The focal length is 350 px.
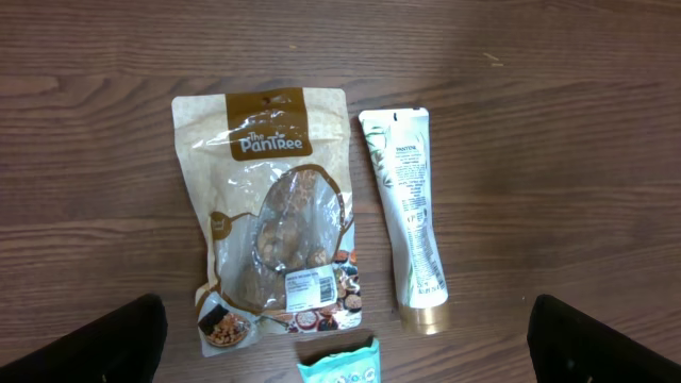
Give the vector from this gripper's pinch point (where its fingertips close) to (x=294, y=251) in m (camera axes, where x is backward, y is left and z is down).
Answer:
(-0.215, 0.042, 0.019)

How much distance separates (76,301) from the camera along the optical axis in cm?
29.8

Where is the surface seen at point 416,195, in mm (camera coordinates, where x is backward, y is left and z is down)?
(-314, -67, 2)

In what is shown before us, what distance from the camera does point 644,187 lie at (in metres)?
0.42

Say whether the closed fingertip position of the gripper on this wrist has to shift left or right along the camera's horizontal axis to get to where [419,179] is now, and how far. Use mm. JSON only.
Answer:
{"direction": "right", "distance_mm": 72}

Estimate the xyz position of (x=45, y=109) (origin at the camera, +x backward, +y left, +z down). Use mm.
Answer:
(-287, 250, -70)

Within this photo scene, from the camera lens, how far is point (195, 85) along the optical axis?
0.31 m

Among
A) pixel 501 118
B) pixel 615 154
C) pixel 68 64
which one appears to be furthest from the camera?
pixel 615 154

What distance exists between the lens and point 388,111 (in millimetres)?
330

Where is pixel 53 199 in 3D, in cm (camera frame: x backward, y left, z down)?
(-29.1, 24.6, 0.6)

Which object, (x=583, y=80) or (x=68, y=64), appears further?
(x=583, y=80)

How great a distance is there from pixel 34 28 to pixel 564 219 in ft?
1.80

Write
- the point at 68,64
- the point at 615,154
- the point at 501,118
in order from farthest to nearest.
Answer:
the point at 615,154 → the point at 501,118 → the point at 68,64

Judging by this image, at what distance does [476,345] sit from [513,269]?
0.09 m

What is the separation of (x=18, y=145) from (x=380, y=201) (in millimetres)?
318

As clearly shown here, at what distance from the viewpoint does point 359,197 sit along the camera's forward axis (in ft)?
1.13

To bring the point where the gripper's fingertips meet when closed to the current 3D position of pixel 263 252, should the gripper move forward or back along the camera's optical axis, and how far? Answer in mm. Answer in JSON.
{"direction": "forward", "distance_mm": 206}

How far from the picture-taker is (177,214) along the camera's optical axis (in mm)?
311

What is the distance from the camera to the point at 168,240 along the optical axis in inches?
12.24

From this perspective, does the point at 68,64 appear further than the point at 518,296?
No

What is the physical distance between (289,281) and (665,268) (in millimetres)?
466

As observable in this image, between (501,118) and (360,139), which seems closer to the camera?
(360,139)

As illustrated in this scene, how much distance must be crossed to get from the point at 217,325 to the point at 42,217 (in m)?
0.17

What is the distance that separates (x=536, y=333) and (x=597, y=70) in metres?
0.43

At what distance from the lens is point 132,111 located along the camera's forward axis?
11.84 inches

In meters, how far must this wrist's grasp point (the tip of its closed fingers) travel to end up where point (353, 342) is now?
0.28

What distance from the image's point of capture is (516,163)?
37.9 centimetres
